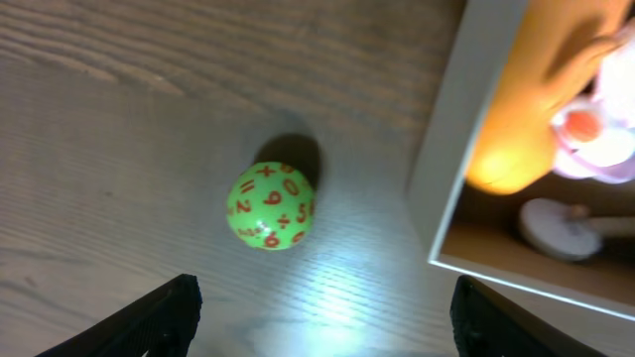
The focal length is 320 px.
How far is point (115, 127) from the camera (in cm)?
28.4
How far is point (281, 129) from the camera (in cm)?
26.7
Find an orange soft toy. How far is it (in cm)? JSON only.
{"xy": [568, 38], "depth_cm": 16.7}
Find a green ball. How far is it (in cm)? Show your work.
Location: (270, 199)
Edges: (270, 162), (270, 249)
Apparent size = 249 - 162 = 87 px
Physical size: about 6.1 cm
Distance = focal length * physical size / apparent size = 320 * 6.1 / 87 = 22.4 cm
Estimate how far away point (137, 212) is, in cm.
30.2
